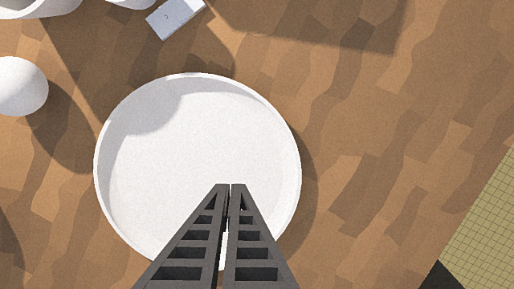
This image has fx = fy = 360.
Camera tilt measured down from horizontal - 77 degrees
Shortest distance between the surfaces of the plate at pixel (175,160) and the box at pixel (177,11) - 0.03m
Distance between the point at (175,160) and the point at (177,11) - 0.15m
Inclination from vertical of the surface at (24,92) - 40 degrees
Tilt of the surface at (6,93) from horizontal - 22 degrees
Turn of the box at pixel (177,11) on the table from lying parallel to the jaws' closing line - 38 degrees
